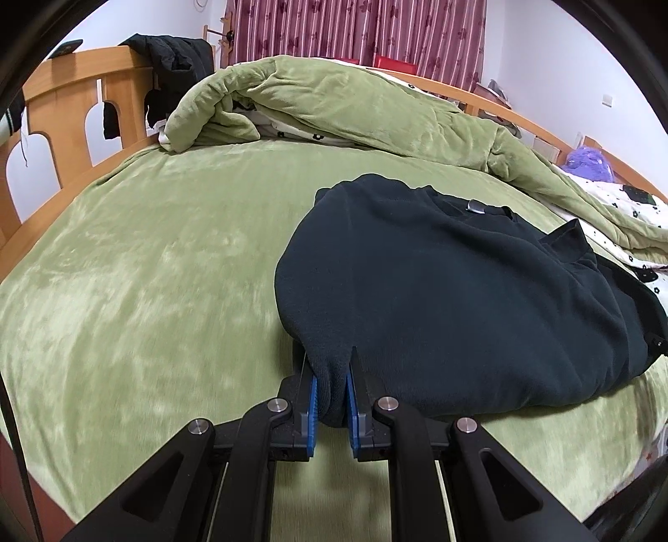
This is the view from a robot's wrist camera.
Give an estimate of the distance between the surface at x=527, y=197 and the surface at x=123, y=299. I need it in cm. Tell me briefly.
~84.8 cm
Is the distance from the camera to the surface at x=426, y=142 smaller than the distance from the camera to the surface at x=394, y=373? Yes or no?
no
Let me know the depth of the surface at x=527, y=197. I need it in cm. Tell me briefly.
Estimated at 51.5 cm.
